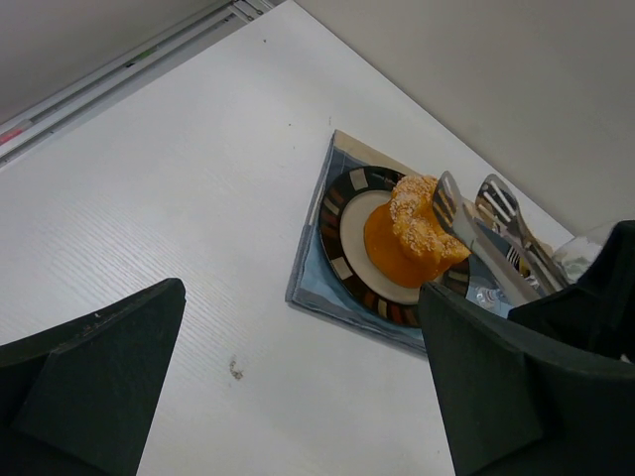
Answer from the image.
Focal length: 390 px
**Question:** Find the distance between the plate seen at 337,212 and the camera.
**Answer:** 46.7cm

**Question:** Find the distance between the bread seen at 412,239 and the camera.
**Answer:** 40.7cm

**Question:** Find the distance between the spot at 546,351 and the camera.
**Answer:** 7.9cm

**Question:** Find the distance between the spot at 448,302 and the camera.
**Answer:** 11.7cm

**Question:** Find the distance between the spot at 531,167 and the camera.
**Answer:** 66.7cm

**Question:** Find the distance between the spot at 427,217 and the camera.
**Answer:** 43.0cm

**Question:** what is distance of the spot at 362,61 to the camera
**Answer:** 66.4cm

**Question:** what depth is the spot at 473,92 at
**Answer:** 62.7cm

